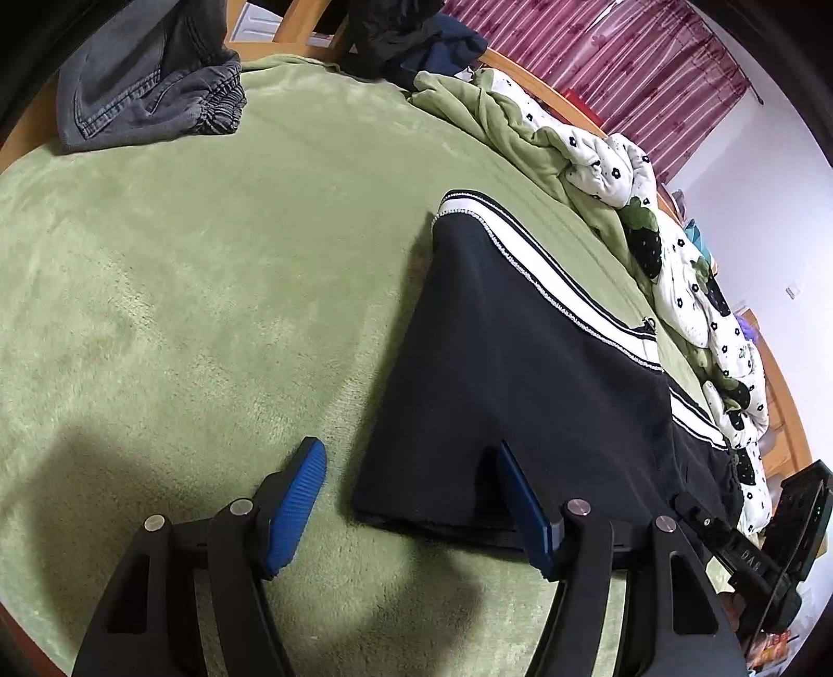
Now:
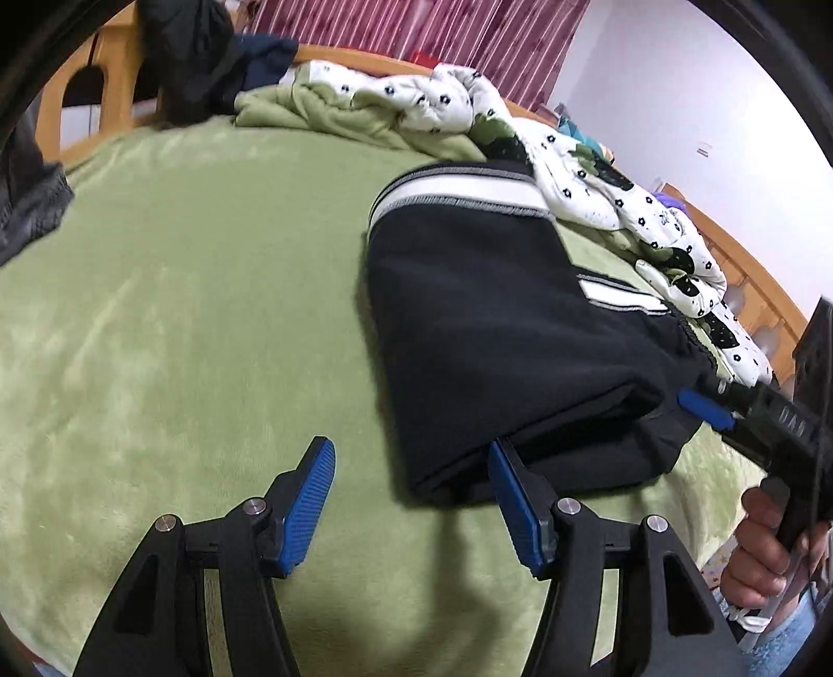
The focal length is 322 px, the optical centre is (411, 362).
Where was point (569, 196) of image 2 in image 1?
[680, 305]
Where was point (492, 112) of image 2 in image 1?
[647, 202]
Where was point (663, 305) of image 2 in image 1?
[724, 442]
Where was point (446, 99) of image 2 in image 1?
[617, 174]
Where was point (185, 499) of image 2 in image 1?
[510, 583]
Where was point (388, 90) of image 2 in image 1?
[572, 141]
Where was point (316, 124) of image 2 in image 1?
[493, 140]
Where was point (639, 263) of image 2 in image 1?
[707, 384]
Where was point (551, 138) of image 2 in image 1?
[680, 242]
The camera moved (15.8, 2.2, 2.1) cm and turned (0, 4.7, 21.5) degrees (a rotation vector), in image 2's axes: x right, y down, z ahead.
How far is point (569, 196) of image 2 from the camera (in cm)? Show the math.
In image 1: (680, 305)
Lens distortion: too large to triangulate
Estimated depth ~ 63.6 cm
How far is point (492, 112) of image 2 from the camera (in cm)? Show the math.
In image 1: (647, 202)
Lens distortion: too large to triangulate
Estimated depth ~ 58.9 cm
